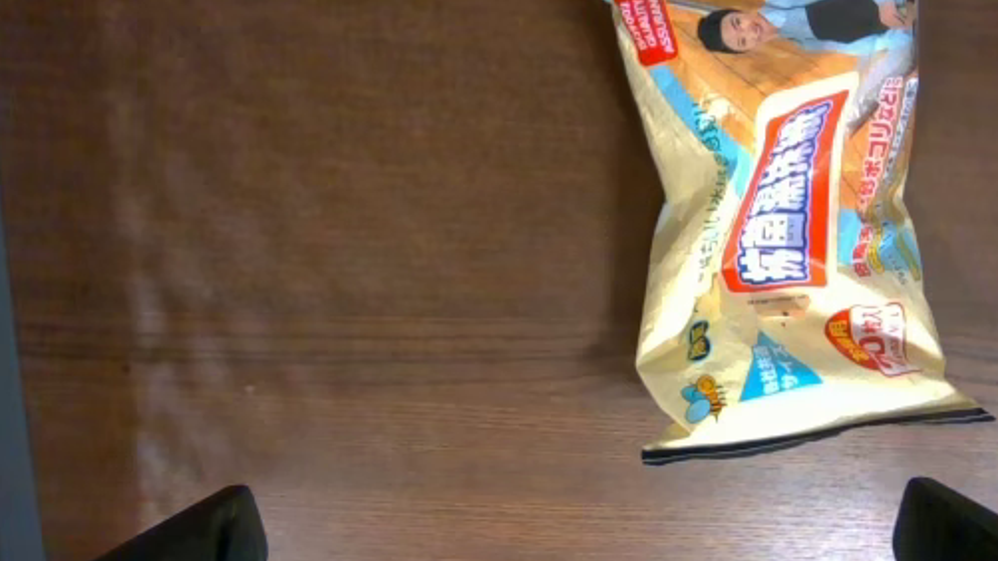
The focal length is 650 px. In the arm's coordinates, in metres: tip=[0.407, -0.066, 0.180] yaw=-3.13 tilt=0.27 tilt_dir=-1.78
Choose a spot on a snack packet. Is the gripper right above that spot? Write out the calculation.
Snack packet: pixel (766, 16)
Where the gripper would land: (556, 283)
Offset right in the picture ≈ 0.072 m
Offset up in the picture ≈ 0.103 m
Picture right, in the arm's axes = (cos(yaw), sin(yaw)) = (cos(-3.13), sin(-3.13)) = (-1.000, -0.012)
Picture up, in the arm's axes = (-sin(yaw), cos(yaw)) = (0.012, -1.000)
Move = offset right · picture right + offset up · picture up = 0.072 · (-1.000, -0.012) + 0.103 · (0.012, -1.000) = (-0.071, -0.104) m
Target = tip + move = (0.407, -0.066) + (-0.071, -0.104) = (0.336, -0.170) m
Length of the move = √((-0.071)² + (-0.104)²) = 0.126 m
Lined up (within 0.02 m)? 0.126 ≥ 0.02, so no
